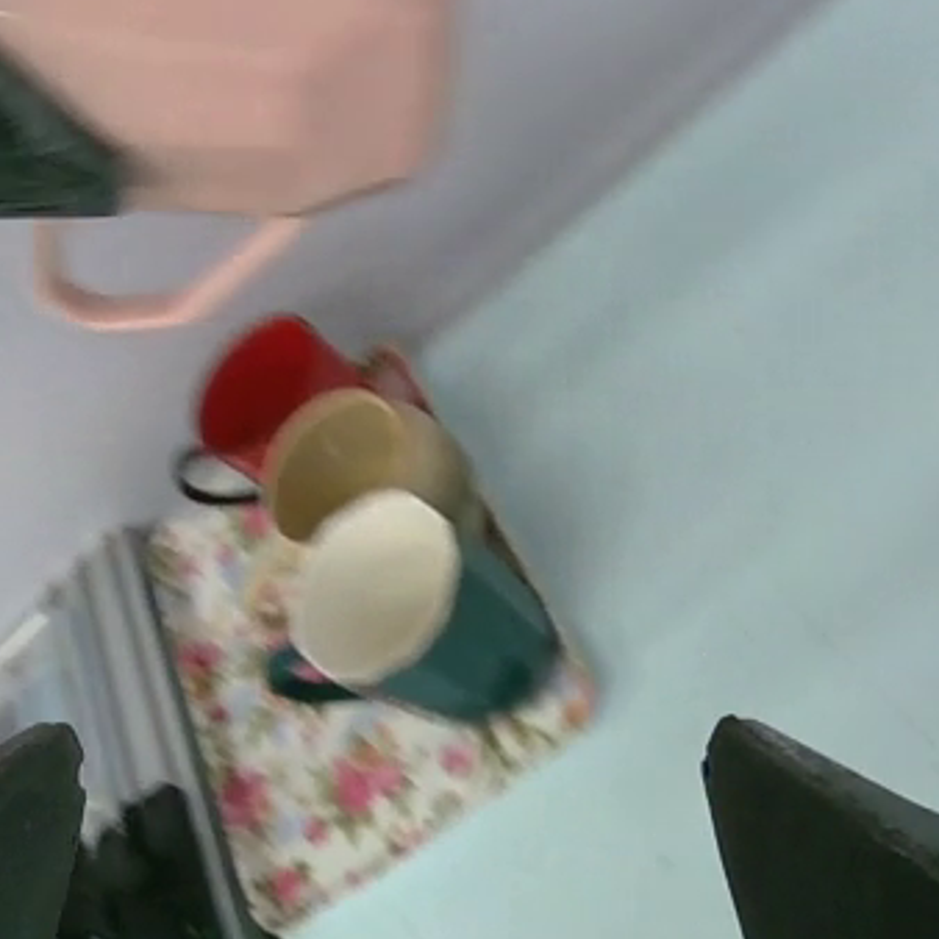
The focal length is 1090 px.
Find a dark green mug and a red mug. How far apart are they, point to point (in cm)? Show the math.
Dark green mug: pixel (409, 612), depth: about 45.0 cm
Red mug: pixel (281, 362), depth: about 62.2 cm
Gap across the image: about 16.1 cm
Depth gap = 62.2 - 45.0 = 17.2 cm
Total distance = sqrt(gap across the image^2 + depth gap^2) = sqrt(16.1^2 + 17.2^2) = 23.6 cm
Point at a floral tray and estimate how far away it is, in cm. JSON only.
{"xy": [329, 793], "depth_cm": 56.7}
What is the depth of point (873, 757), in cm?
42.2
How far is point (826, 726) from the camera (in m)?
0.436
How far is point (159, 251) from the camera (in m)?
0.622
